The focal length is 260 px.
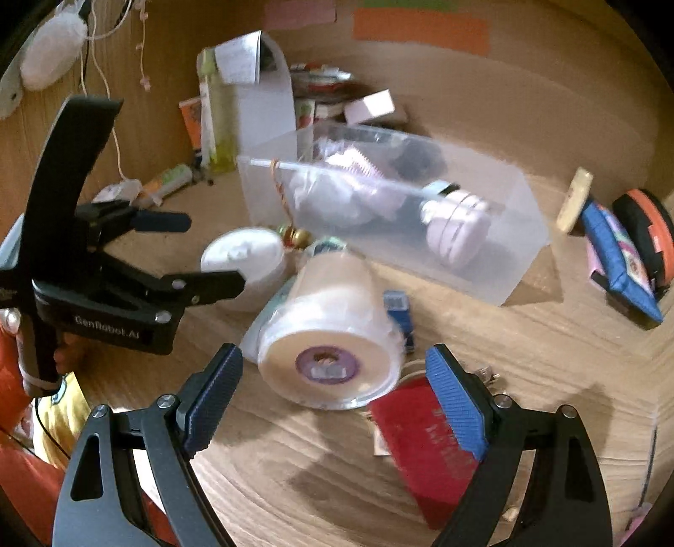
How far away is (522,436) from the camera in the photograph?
0.049 m

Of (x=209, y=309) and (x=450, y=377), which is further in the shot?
(x=209, y=309)

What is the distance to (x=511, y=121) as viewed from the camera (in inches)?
10.01

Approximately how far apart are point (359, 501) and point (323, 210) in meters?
0.204

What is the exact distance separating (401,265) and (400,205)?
0.183 feet

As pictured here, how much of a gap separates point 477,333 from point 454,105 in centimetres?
32.6

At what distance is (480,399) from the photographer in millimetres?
68

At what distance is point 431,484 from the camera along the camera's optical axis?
0.080 meters

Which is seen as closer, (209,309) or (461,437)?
(461,437)

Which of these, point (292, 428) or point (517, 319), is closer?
point (292, 428)

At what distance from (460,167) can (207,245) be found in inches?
11.53

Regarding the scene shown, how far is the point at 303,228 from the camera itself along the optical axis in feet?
0.772

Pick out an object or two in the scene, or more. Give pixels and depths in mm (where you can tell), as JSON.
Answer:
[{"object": "blue pencil case", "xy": [619, 256]}, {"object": "orange-black case", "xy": [648, 222]}, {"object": "cream tube", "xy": [573, 206]}, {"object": "clear plastic bin", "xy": [517, 236]}, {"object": "red booklet", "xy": [421, 442], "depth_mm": 95}, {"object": "round white lidded tub", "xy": [244, 256], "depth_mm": 177}]

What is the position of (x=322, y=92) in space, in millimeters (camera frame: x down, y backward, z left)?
(-242, -273, 13)

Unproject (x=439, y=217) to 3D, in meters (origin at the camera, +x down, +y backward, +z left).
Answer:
(-0.042, -0.161, -0.071)

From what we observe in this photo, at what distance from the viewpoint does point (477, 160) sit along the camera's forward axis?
24.0 centimetres

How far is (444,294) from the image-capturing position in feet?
0.629

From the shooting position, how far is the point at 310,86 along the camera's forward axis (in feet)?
0.856
